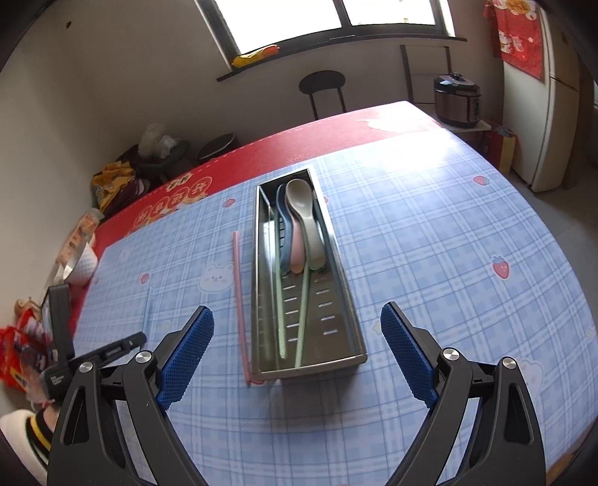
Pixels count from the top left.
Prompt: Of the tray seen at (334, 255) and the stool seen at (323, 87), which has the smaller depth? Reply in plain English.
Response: Going with the tray.

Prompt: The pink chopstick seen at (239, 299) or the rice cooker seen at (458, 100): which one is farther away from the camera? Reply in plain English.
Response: The rice cooker is further.

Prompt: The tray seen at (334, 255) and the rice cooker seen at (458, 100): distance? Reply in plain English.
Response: Somewhere around 116.4 centimeters.

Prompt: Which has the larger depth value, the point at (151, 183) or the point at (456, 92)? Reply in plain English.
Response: That would be the point at (151, 183).

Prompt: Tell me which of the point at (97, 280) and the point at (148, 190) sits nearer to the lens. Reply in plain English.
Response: Going with the point at (97, 280).

